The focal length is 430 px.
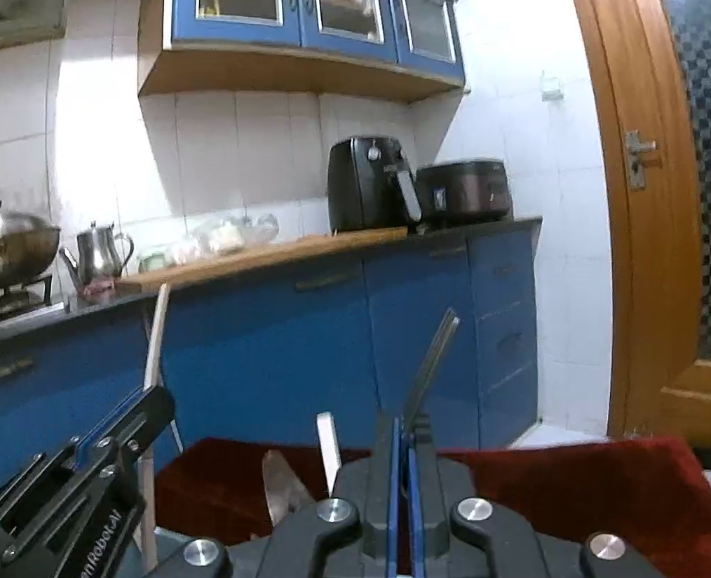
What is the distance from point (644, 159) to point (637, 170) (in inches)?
1.72

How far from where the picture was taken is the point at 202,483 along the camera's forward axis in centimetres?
41.1

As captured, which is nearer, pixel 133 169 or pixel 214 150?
pixel 133 169

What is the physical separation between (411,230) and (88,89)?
101.5 cm

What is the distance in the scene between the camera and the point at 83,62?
91.1 cm

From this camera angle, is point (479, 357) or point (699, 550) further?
point (479, 357)

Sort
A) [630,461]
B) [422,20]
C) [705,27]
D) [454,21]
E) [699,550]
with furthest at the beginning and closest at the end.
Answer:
[454,21], [422,20], [705,27], [630,461], [699,550]

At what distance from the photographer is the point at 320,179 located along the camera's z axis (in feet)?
4.732

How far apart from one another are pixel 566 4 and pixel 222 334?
1.433 m

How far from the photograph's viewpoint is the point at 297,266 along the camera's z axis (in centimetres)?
82.1

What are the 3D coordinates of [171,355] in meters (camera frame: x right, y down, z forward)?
(-0.311, 0.106, 0.670)

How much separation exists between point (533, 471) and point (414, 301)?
701mm

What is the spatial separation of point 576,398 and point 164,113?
65.13 inches

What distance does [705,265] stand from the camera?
0.958m

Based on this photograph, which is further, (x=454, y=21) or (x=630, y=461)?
(x=454, y=21)

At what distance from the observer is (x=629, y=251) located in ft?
3.738

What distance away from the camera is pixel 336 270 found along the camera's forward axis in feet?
2.885

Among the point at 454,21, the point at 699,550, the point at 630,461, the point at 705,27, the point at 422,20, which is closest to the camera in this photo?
the point at 699,550

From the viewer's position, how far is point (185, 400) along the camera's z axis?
686mm

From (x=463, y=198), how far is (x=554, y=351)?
645mm

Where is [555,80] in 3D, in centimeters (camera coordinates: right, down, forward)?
(64.5, -71.0, 120.1)

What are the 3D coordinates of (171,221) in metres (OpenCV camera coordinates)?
(-0.522, -0.195, 1.130)

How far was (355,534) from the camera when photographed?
0.075 metres
